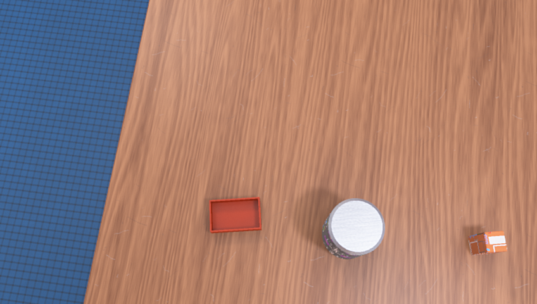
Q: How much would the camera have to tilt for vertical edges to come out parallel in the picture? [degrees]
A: 75
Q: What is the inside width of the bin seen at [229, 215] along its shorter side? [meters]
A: 0.043
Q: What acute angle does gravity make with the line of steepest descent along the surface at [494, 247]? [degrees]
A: 89
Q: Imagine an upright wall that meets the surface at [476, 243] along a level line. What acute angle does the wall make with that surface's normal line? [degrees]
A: 90
